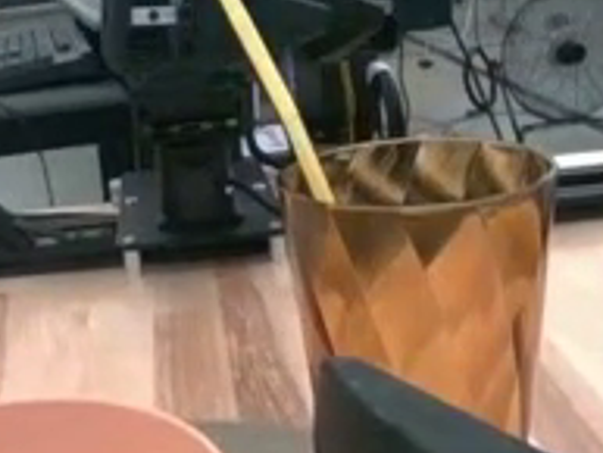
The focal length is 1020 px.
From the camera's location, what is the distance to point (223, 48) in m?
0.55

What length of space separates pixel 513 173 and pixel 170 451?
0.504 ft

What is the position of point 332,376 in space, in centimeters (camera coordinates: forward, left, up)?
(10.7, -0.3, -1.5)

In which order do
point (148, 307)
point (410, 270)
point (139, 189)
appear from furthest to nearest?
point (139, 189), point (148, 307), point (410, 270)

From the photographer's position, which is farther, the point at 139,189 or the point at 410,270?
the point at 139,189

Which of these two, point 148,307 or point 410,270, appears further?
point 148,307

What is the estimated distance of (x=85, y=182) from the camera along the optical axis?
1060 millimetres

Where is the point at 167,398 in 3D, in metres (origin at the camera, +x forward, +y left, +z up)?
(0.542, 0.073, -0.092)

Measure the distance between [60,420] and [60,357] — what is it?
0.696ft

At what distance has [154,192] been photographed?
0.82 meters

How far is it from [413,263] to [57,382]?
0.979ft

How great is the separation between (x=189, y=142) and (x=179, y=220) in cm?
5.9

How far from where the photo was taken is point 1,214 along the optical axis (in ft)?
2.43

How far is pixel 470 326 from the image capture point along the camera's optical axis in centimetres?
34.5

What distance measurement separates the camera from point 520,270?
1.142ft

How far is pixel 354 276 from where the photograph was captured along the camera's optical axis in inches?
13.44

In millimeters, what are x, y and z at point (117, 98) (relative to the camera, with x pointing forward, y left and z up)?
(1084, 199, 138)

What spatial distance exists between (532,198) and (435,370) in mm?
62

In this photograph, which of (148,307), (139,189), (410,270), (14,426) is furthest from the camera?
(139,189)

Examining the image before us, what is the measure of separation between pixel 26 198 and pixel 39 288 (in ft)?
0.93

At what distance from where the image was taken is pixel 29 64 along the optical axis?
1132 mm

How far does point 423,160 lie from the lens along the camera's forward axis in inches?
15.38
